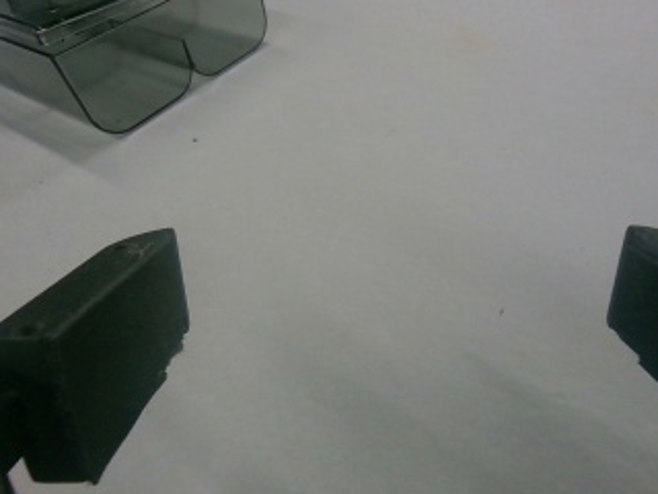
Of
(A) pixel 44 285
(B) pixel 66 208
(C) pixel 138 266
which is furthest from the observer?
(B) pixel 66 208

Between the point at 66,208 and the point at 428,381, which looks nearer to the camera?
the point at 428,381

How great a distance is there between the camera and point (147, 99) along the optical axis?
0.756ft

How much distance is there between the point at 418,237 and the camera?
0.510 feet

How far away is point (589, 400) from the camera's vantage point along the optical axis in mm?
110

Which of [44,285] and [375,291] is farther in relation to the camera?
[44,285]

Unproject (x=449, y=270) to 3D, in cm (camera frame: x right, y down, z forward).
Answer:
(4.0, 0.8, 14.4)

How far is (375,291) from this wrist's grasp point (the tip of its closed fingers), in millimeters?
32

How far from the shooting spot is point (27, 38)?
0.19 m

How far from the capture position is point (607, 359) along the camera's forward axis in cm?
11.6

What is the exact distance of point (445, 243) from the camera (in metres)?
0.15

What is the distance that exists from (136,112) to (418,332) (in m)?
0.18

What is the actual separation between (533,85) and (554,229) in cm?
9.8

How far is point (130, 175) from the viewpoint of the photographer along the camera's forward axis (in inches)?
7.96

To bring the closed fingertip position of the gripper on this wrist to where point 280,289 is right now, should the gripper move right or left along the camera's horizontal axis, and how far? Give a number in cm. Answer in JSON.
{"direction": "left", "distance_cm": 3.3}

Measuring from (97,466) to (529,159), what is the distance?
0.563 feet

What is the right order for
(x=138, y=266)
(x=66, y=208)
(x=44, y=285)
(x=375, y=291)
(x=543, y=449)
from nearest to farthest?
(x=138, y=266) < (x=543, y=449) < (x=375, y=291) < (x=44, y=285) < (x=66, y=208)

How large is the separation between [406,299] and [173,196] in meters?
0.11

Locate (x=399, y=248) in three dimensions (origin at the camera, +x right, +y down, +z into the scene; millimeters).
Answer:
(25, 0, 154)

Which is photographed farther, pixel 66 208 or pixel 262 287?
pixel 66 208

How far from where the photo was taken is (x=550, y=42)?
0.24m

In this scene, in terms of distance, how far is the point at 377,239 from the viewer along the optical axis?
0.16 meters

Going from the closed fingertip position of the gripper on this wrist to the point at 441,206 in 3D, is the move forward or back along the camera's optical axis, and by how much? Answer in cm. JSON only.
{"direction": "forward", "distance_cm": 5.3}

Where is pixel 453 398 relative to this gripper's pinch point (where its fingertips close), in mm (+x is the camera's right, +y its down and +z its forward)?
(15, 34, 4)

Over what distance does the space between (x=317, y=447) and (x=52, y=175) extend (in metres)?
0.17

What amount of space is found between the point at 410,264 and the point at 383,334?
0.03 meters

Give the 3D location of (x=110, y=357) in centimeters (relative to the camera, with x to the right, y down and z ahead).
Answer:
(-3.3, 1.6, 6.9)
